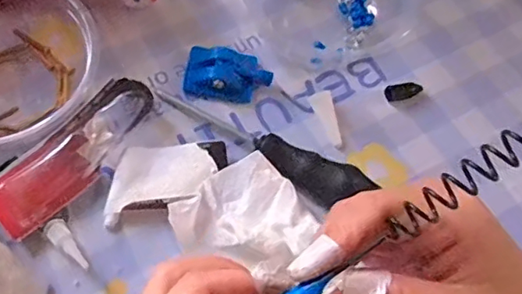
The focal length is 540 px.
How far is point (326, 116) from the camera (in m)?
0.330
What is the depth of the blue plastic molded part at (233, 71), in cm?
34.3
